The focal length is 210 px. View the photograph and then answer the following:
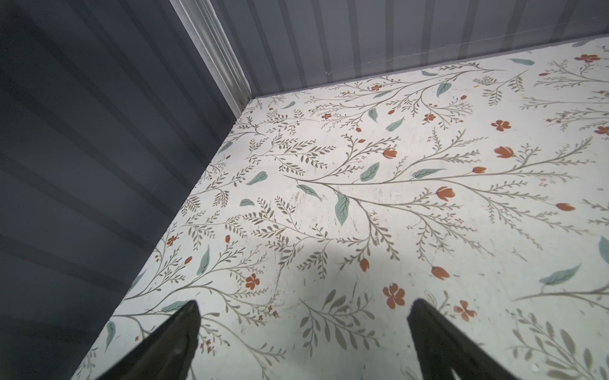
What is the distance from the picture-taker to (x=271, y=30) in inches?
15.68

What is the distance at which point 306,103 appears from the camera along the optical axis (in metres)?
0.382

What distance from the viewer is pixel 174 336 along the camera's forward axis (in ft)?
0.250

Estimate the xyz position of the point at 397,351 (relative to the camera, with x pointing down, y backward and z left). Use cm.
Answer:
(10.4, -14.7, -6.4)

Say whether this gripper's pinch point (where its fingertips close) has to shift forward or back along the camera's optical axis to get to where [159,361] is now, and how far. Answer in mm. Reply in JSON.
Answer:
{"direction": "back", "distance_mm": 25}

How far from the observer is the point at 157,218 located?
1.095 ft

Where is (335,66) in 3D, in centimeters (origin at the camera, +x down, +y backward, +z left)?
(-22.8, -41.9, -6.0)

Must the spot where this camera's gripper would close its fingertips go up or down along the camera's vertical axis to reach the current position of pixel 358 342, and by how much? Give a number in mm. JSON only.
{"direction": "down", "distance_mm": 53}

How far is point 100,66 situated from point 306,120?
0.904 feet

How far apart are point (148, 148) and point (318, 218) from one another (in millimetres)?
283

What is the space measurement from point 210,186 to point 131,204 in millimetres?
109

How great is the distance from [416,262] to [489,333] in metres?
0.056

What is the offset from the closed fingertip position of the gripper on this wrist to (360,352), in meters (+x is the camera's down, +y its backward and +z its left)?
(0.057, -0.058, -0.040)

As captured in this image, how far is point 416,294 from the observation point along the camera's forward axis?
0.163 metres

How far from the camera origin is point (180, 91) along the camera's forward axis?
0.374 metres

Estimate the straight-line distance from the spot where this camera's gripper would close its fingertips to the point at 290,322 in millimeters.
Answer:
99

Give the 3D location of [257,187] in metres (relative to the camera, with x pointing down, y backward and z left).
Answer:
(-0.004, -0.287, 0.064)

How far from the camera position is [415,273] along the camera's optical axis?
0.172 meters

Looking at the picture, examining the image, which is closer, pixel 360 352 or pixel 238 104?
pixel 360 352

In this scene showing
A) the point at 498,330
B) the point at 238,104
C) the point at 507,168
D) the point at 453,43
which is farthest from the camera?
the point at 238,104

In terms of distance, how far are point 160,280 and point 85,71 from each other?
0.250 m

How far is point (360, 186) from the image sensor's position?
0.240 metres

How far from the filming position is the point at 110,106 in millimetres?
279

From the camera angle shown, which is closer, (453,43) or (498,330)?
(498,330)

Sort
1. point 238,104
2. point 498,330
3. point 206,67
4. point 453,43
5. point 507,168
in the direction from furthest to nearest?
1. point 238,104
2. point 206,67
3. point 453,43
4. point 507,168
5. point 498,330

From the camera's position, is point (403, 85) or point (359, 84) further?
point (359, 84)

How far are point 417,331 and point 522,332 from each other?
10.5 cm
